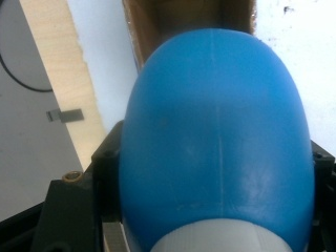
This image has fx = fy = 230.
Please report the distance between the lens and point (62, 196).
=> The range from the camera to point (62, 196) is 2.6 in.
What's nearer the camera in this picture, point (9, 135) or point (242, 92)?
=> Point (9, 135) and point (242, 92) differ in depth, and the closer of them is point (242, 92).
In the actual world, the bottle located at (215, 137) is how far from point (9, 135)?
=> The bottle located at (215, 137) and point (9, 135) sit about 55.0 in from each other.
What depth would a depth sensor at the camera report for the bottle located at (215, 137)?
=> Along the camera's viewing axis, the bottle located at (215, 137) is 2.5 in out.
